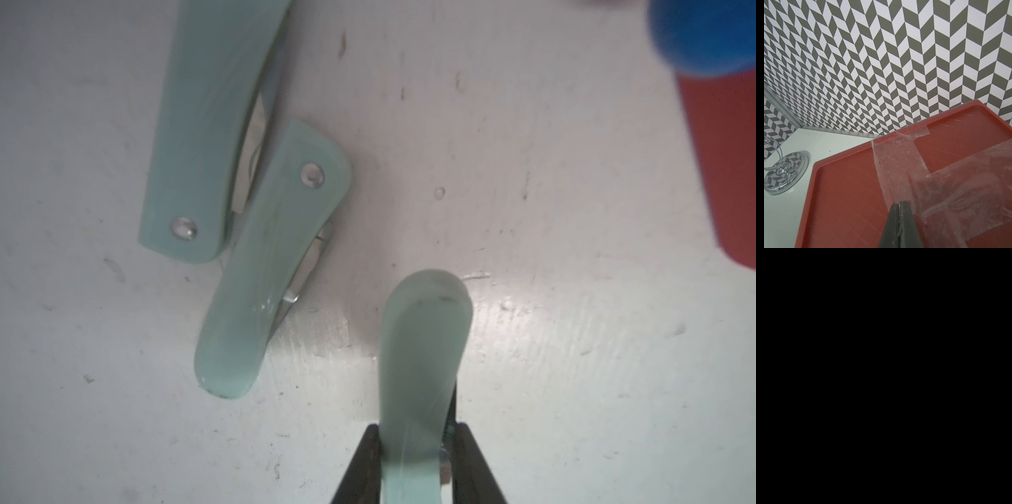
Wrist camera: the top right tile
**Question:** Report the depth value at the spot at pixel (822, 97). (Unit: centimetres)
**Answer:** 49.9cm.

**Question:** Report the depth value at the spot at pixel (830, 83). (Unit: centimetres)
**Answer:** 43.5cm.

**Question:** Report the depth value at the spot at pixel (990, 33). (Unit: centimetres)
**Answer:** 22.3cm.

